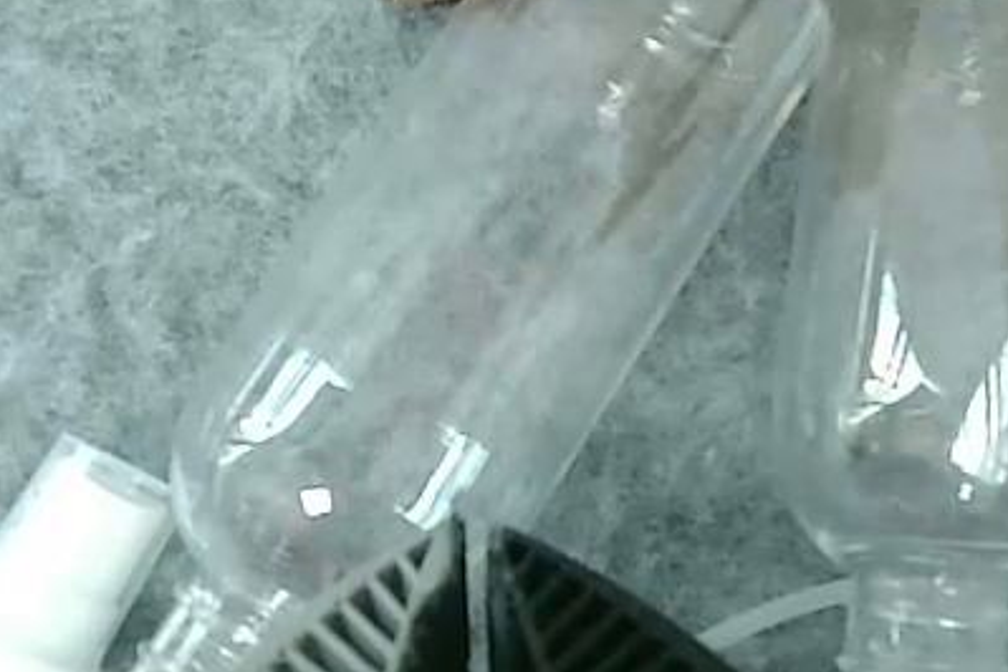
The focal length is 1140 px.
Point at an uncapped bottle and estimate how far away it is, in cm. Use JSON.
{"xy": [496, 258], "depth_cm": 16.5}
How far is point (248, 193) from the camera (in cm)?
17.8
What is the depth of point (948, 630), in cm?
14.6
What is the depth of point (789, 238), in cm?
18.1
